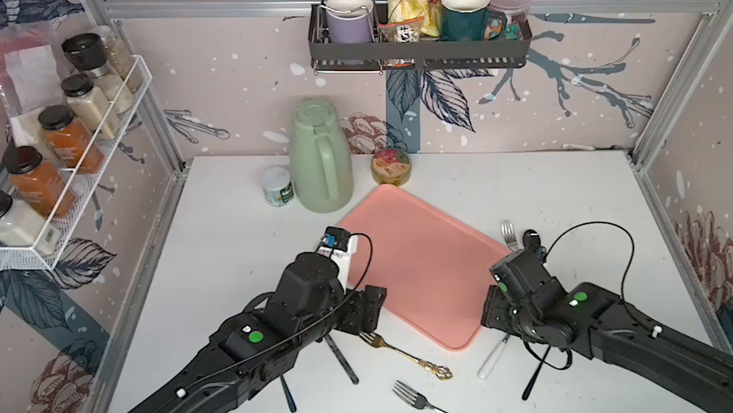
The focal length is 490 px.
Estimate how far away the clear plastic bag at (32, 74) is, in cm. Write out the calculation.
True span ~ 14.7 cm
Edges: (25, 23), (38, 124)
Apparent span = sqrt((38 - 25)**2 + (124 - 23)**2) = 102 px
Distance from the camera = focal length * true span / apparent span = 490 * 14.7 / 102 = 70.6 cm
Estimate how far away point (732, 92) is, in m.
0.975
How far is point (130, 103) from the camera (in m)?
0.883
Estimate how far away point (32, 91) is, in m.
0.719
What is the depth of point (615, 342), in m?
0.547
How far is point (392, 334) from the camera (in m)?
0.941
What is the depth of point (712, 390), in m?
0.470
